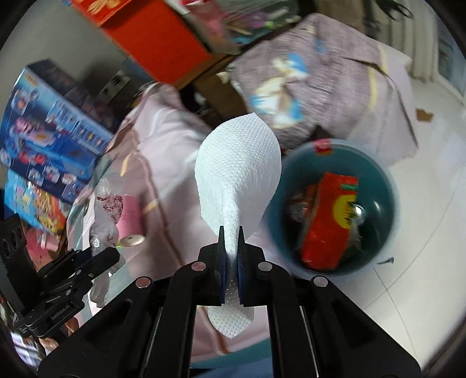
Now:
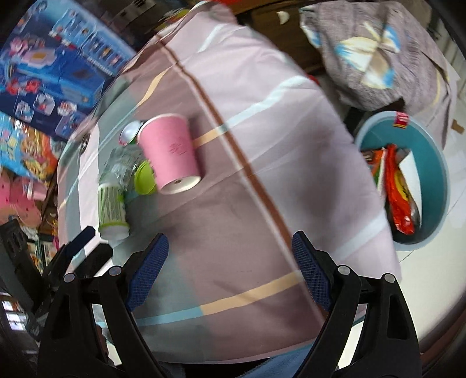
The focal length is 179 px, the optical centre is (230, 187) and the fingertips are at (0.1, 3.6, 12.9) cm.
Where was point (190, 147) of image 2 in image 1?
[137, 216]
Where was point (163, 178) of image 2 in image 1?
[119, 236]
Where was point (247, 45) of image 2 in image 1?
[170, 130]
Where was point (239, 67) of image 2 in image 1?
[166, 149]
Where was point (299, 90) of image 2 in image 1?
[195, 164]
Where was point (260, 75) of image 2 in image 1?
[176, 155]
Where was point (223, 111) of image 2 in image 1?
[158, 187]
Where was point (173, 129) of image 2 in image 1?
[123, 205]
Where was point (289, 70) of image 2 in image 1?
[195, 146]
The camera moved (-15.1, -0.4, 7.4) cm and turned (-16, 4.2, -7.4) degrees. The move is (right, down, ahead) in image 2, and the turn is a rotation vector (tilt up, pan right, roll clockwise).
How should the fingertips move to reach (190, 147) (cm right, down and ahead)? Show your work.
Match in image 1: (137, 216)
Lens distortion: too large to triangulate
Depth ~ 21.3 cm
Right of the camera ~ -4.9 cm
Down from the camera ~ -4.9 cm
From the fingertips = (right, down, depth) - fingertips = (-4.9, -4.9, 21.3) - (0.1, 3.6, 12.9) = (-5.0, -8.5, 8.4) cm
If I closed now, would that point be between the fingertips? no
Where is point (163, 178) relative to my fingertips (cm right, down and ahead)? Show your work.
Match in image 1: (119, 236)
Lens distortion: too large to triangulate
Depth ~ 18.9 cm
Right of the camera ~ -7.4 cm
Down from the camera ~ -1.0 cm
From the fingertips = (right, down, depth) - fingertips = (-7.4, -1.0, 18.9) - (0.1, 3.6, 12.9) = (-7.5, -4.6, 6.0) cm
If I closed now, would that point be between the fingertips? no
